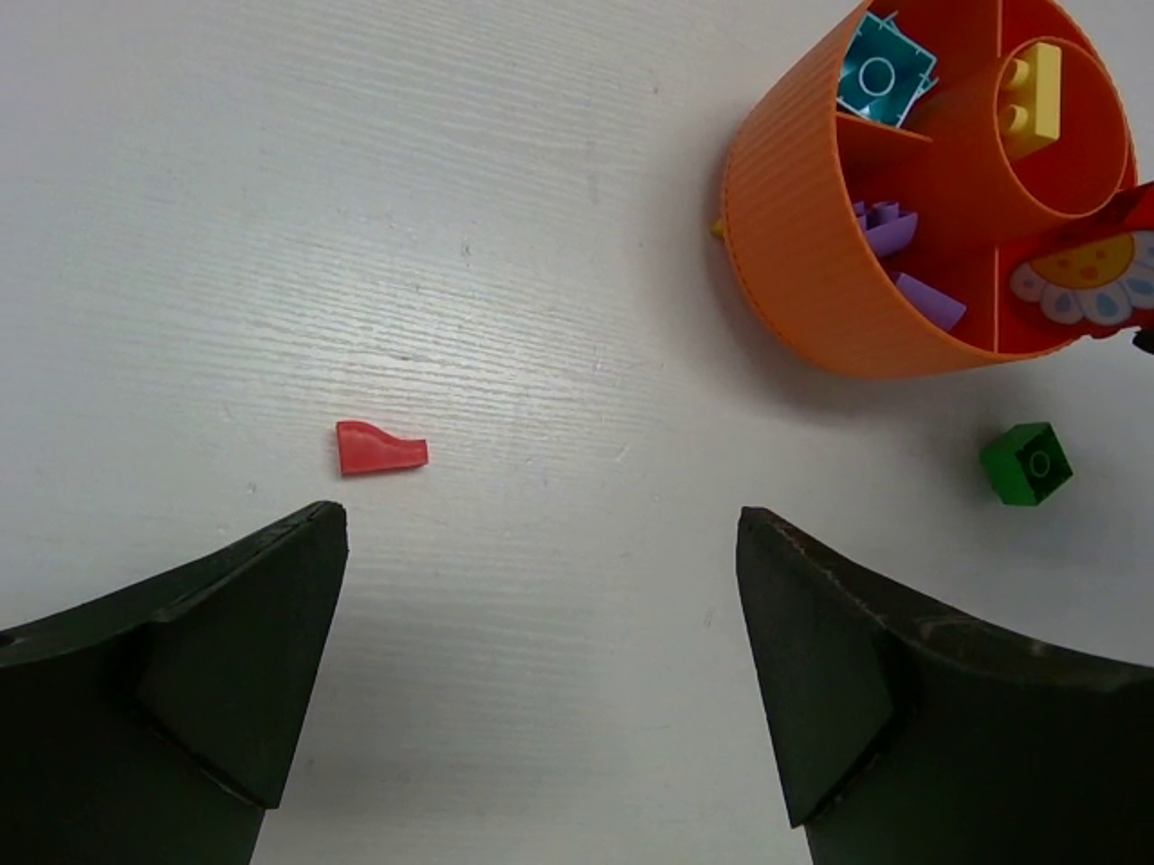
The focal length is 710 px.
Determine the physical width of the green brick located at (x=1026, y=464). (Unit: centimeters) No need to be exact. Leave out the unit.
4
